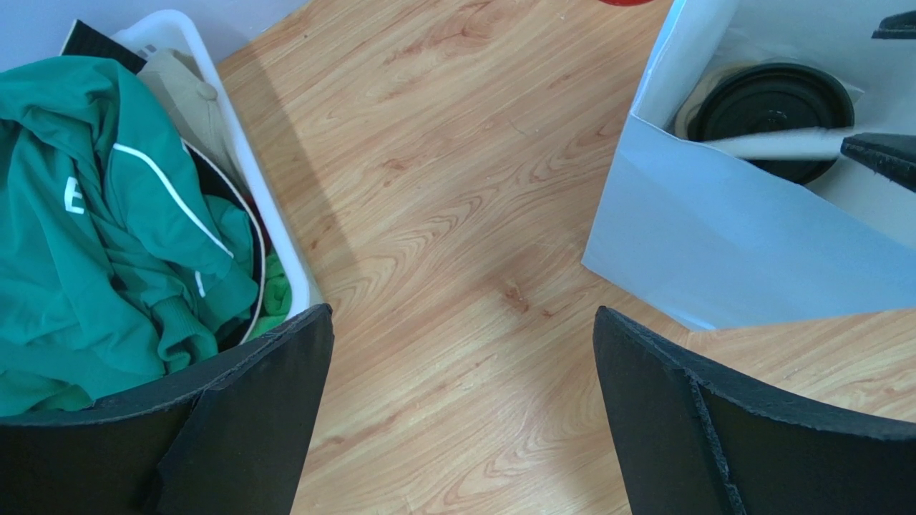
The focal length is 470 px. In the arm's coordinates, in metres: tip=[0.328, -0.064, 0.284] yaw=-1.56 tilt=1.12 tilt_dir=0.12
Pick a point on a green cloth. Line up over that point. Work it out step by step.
Green cloth: pixel (125, 251)
Spot straight below the gripper: (532, 355)
Error right in the image ~ -0.280 m
Error up in the image ~ 0.068 m
Image right, in the arm's axes = (cos(yaw), sin(yaw)) = (cos(-1.56), sin(-1.56)) = (0.011, -1.000)
Image up, in the arm's axes = (-sin(yaw), cos(yaw)) = (1.000, 0.011)
Move = error right * image right + error up * image up = -0.280 * (0.011, -1.000) + 0.068 * (1.000, 0.011) = (0.065, 0.281) m
Target = tip + move = (0.328, -0.064) + (0.065, 0.281) = (0.393, 0.217) m
Length of the move = sqrt(0.065**2 + 0.281**2) = 0.288 m
Already lined up (within 0.02 m)? 0.288 >= 0.02, so no
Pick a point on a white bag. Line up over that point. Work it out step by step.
White bag: pixel (739, 247)
Spot straight below the gripper: (532, 355)
Error right in the image ~ 0.105 m
Error up in the image ~ 0.036 m
Image right, in the arm's axes = (cos(yaw), sin(yaw)) = (cos(-1.56), sin(-1.56)) = (0.011, -1.000)
Image up, in the arm's axes = (-sin(yaw), cos(yaw)) = (1.000, 0.011)
Move = error right * image right + error up * image up = 0.105 * (0.011, -1.000) + 0.036 * (1.000, 0.011) = (0.037, -0.105) m
Target = tip + move = (0.328, -0.064) + (0.037, -0.105) = (0.365, -0.169) m
Length of the move = sqrt(0.037**2 + (-0.105)**2) = 0.111 m
Already lined up (within 0.02 m)? 0.111 >= 0.02, so no
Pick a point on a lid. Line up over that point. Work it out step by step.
Lid: pixel (781, 95)
Spot straight below the gripper: (532, 355)
Error right in the image ~ 0.171 m
Error up in the image ~ 0.155 m
Image right, in the arm's axes = (cos(yaw), sin(yaw)) = (cos(-1.56), sin(-1.56)) = (0.011, -1.000)
Image up, in the arm's axes = (-sin(yaw), cos(yaw)) = (1.000, 0.011)
Move = error right * image right + error up * image up = 0.171 * (0.011, -1.000) + 0.155 * (1.000, 0.011) = (0.157, -0.169) m
Target = tip + move = (0.328, -0.064) + (0.157, -0.169) = (0.485, -0.233) m
Length of the move = sqrt(0.157**2 + (-0.169)**2) = 0.231 m
Already lined up (within 0.02 m)? 0.231 >= 0.02, so no
